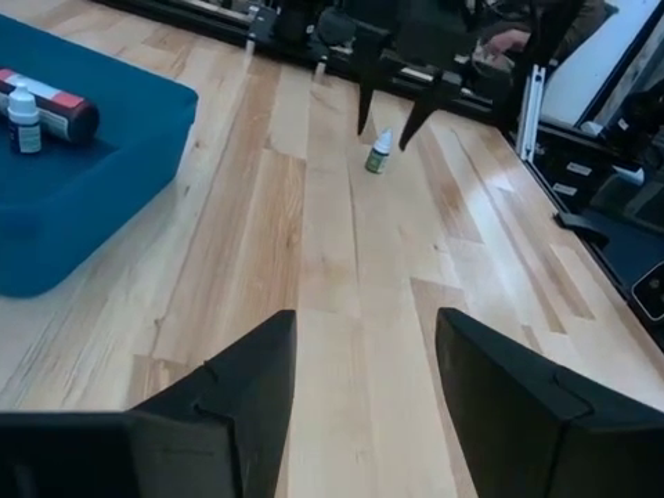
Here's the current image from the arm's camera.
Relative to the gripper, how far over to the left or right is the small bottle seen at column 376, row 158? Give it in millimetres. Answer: Right 37 mm
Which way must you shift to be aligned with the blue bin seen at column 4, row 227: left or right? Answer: Left
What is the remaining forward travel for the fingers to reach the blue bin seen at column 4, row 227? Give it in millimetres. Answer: 88 mm
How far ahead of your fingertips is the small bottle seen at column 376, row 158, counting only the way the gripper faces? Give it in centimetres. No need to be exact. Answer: 38 cm
